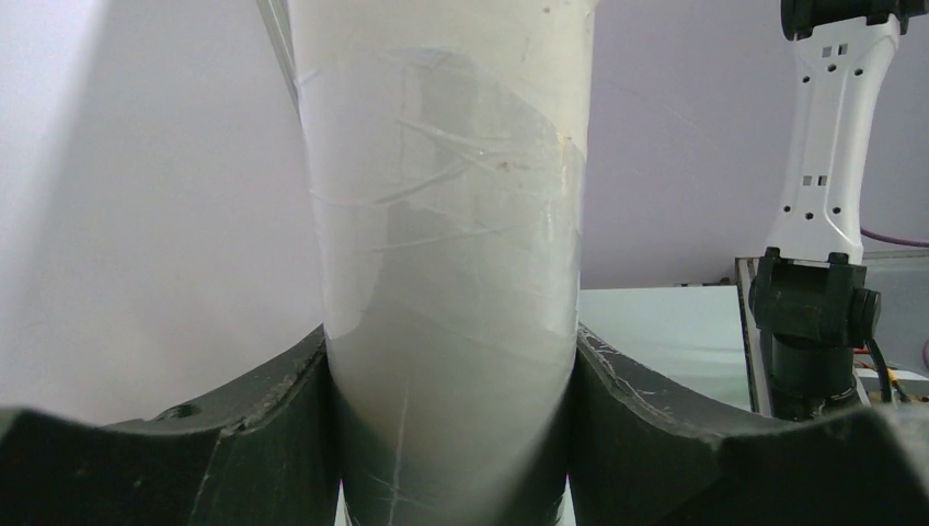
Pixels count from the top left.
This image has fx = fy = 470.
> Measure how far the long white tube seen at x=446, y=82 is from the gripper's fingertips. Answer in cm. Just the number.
8.9
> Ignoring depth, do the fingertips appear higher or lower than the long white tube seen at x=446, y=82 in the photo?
lower
